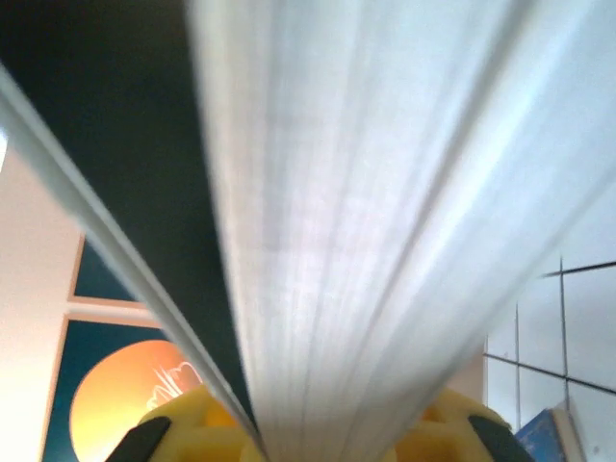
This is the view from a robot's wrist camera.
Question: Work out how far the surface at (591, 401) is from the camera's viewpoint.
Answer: 32.1 cm.

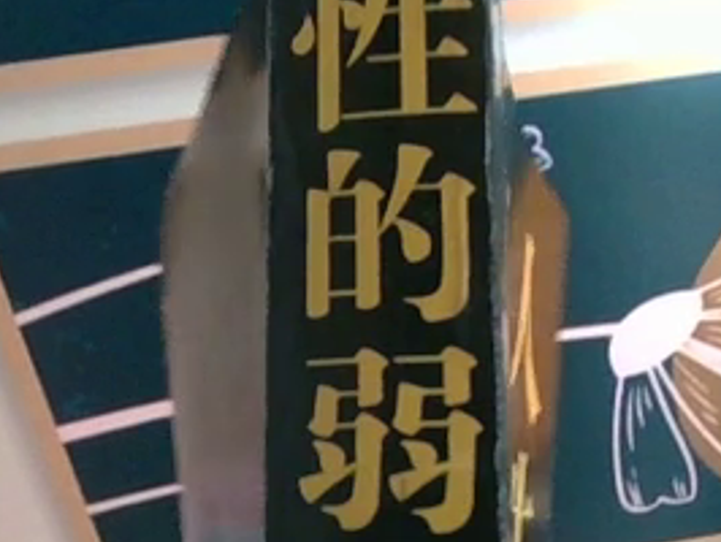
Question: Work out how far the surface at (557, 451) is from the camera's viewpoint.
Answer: 57.6 cm.

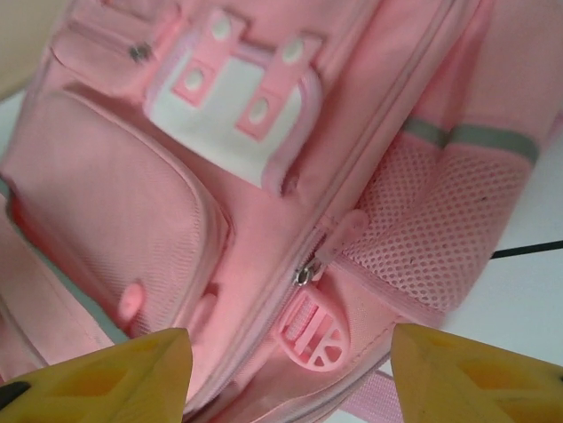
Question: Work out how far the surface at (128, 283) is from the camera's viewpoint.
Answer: 19.6 cm.

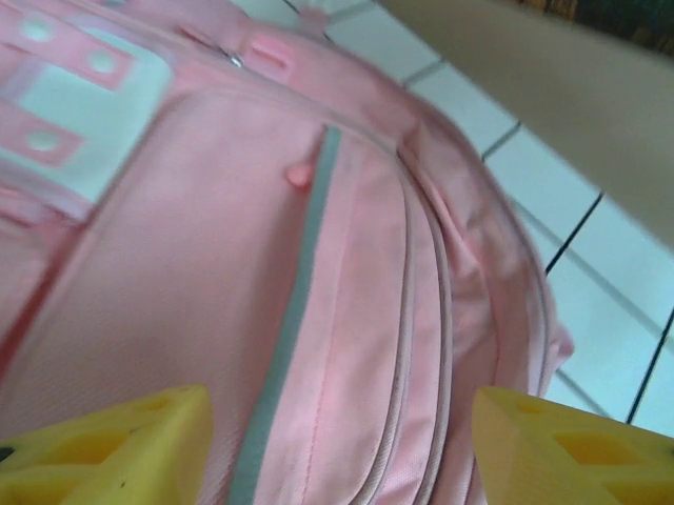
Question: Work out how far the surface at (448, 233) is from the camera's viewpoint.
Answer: 24.6 cm.

